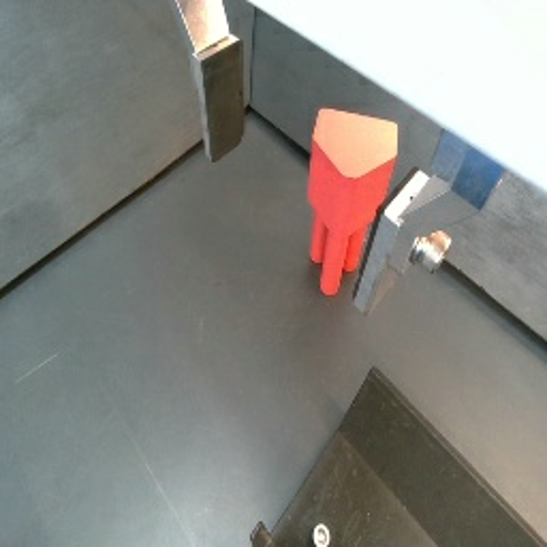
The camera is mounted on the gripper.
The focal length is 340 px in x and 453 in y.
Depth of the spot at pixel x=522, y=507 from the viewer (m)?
Roughly 0.207 m from the viewpoint.

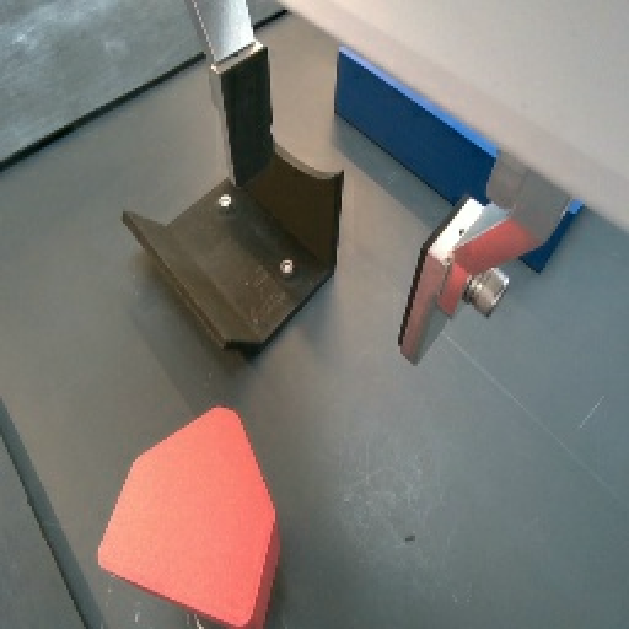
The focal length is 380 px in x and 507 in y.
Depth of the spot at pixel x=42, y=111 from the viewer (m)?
Roughly 0.361 m from the viewpoint.

